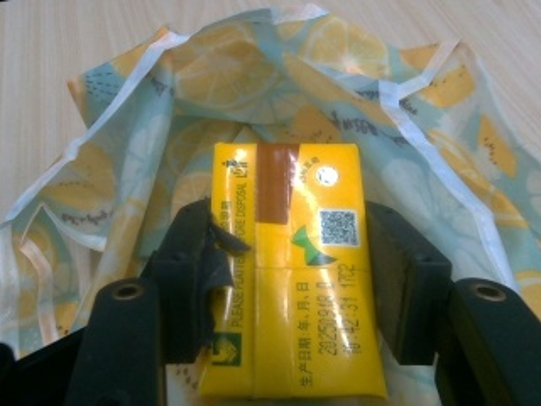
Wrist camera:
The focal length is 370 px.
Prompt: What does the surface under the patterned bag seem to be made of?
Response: Light wood or wood-effect laminate

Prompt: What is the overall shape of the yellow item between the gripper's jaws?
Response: It is a rectangular box shape.

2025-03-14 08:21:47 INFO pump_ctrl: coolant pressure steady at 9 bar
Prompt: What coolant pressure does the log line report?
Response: The log line reports a coolant pressure of 9 bar.

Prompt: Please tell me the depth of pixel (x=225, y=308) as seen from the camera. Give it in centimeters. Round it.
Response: About 8 cm from the camera.

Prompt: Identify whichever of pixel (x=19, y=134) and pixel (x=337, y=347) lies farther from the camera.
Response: Pixel (x=19, y=134) is the more distant one.

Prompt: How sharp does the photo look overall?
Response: It looks slightly soft and grainy, with low resolution.

